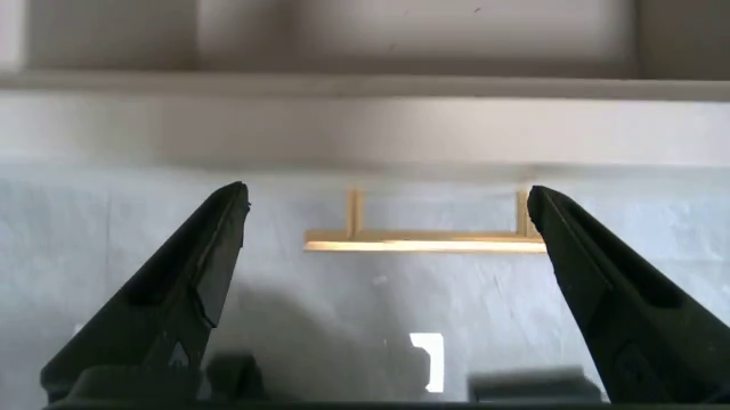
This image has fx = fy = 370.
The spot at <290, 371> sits 27.7 centimeters from the camera.
